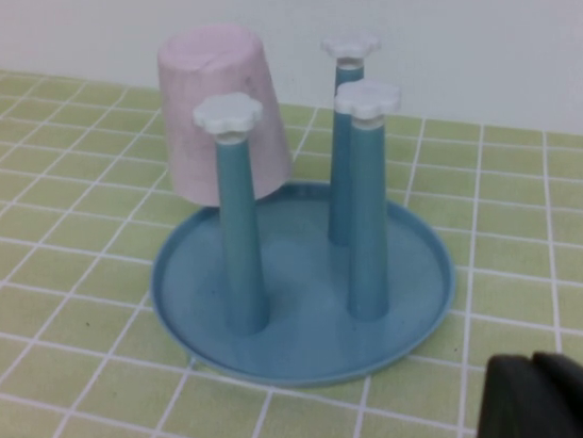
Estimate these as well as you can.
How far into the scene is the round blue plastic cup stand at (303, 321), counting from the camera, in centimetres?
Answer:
39.3 centimetres
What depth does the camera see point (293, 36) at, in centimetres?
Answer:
58.8 centimetres
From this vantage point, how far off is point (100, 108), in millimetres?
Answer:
636 millimetres
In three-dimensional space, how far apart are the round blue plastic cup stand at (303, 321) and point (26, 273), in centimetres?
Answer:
20.0 centimetres
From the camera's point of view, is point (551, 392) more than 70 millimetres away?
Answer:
yes
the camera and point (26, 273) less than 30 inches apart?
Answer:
yes
